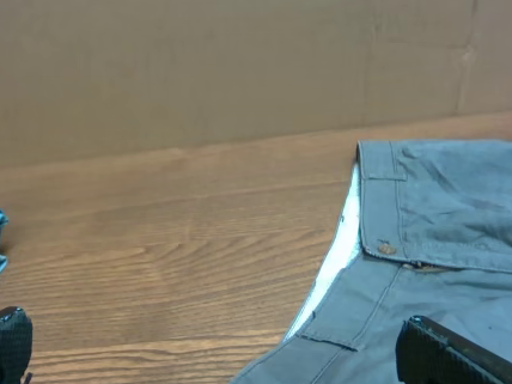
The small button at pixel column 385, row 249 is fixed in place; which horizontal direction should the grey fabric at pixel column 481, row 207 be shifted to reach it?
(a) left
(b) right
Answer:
a
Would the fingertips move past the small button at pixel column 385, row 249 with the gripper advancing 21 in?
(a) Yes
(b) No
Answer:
a
